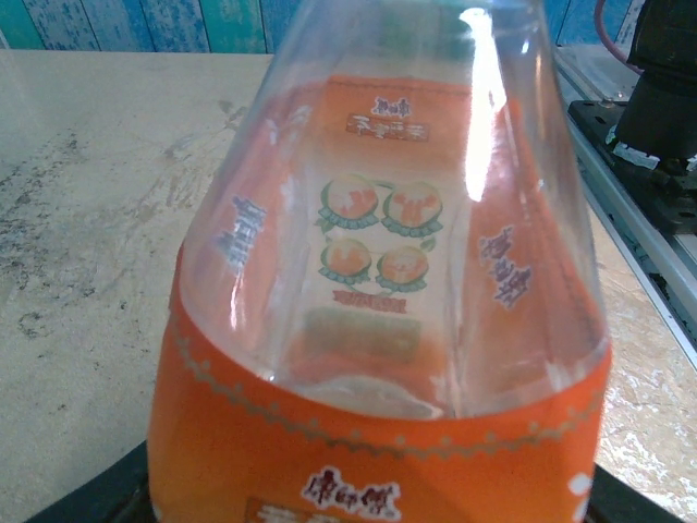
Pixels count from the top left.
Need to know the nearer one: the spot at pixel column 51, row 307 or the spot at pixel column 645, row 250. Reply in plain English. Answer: Pretty sure it's the spot at pixel column 51, row 307.
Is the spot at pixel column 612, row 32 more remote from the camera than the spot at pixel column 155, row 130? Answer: Yes.
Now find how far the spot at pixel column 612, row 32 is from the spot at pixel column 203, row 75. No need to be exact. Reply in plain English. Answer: Somewhere around 54 cm.
